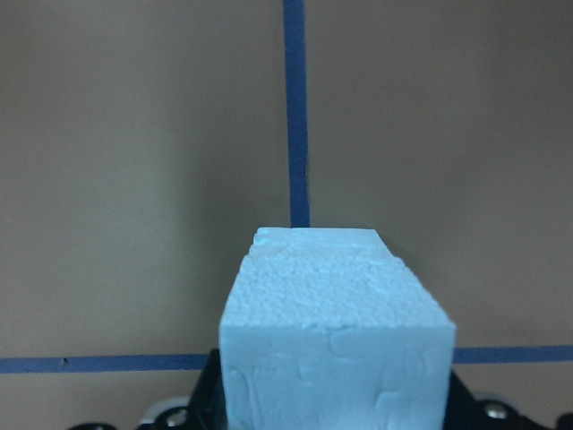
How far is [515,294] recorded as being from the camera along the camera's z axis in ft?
0.726

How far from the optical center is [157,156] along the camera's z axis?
21.3 cm

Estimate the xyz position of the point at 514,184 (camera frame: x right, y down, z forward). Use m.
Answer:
(0.114, -0.016, 0.209)

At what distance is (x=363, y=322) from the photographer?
0.119 meters

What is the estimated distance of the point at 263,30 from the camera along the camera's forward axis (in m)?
0.198

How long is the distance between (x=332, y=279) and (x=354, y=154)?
8.2 cm

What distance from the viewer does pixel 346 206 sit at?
0.704 ft

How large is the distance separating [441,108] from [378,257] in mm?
83

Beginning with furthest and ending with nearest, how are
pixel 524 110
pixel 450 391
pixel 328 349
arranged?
1. pixel 524 110
2. pixel 450 391
3. pixel 328 349

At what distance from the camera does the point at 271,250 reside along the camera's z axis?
0.180m

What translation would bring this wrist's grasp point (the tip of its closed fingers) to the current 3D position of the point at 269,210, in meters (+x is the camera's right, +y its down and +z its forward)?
(-0.023, -0.061, 0.056)

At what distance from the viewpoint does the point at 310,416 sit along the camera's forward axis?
121 millimetres

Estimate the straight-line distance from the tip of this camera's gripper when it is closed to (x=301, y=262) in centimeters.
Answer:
4.0

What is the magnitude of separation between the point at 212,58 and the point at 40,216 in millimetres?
124

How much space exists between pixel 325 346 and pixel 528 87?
0.165 metres

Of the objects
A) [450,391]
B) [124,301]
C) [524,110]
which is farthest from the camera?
[124,301]

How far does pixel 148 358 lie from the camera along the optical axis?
9.35 inches

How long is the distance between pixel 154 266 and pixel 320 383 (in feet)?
0.446

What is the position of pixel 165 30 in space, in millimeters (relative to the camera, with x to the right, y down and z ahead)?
(-60, -90, 200)

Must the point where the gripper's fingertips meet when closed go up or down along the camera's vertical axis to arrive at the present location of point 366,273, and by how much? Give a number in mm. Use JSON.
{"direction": "up", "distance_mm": 36}

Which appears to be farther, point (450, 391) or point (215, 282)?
point (215, 282)

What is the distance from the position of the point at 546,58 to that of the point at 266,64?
0.437ft

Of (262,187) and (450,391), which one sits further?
(262,187)

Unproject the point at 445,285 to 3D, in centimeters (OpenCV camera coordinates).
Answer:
(8.3, 3.7, 22.1)

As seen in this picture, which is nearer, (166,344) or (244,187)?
(244,187)

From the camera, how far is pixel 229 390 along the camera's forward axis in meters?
0.119

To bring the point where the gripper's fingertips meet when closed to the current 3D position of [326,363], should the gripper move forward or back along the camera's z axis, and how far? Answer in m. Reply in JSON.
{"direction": "back", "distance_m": 0.042}
